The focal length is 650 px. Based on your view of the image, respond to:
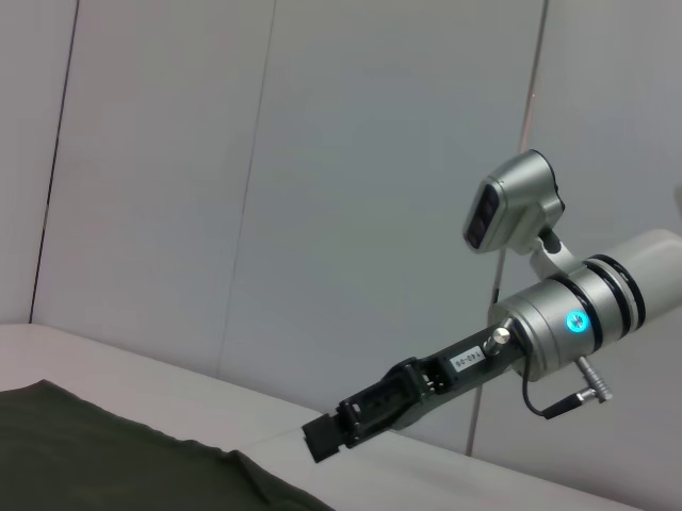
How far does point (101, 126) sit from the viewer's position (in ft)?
3.582

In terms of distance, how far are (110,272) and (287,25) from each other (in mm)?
490

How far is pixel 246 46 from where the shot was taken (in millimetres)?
969

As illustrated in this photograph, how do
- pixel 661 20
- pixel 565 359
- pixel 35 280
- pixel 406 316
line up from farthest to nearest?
pixel 35 280
pixel 406 316
pixel 661 20
pixel 565 359

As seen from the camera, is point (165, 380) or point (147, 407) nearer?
point (147, 407)

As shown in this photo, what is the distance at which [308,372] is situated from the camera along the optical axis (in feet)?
2.986

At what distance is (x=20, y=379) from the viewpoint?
80.0cm

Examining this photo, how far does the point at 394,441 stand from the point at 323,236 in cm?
29.0

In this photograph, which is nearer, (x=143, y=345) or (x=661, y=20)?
(x=661, y=20)

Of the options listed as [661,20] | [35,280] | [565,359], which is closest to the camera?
[565,359]

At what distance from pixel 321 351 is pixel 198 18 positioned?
54.7cm

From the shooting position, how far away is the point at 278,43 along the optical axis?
944mm

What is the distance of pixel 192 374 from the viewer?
968 mm

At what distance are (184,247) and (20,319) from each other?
34.9 centimetres

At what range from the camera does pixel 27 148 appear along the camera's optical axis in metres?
1.090

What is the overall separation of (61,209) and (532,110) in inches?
31.17

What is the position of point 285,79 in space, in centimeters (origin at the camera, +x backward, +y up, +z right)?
(-93.8, 26.1, -6.9)

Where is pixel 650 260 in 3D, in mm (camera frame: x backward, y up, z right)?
(-465, 0, 225)

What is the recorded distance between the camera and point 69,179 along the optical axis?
1120mm

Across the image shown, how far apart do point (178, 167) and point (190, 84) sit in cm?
13.0

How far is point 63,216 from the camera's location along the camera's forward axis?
1125mm

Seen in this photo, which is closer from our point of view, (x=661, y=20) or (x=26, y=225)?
(x=661, y=20)

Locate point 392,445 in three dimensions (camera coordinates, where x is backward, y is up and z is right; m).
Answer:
(-0.782, -0.223, 0.071)
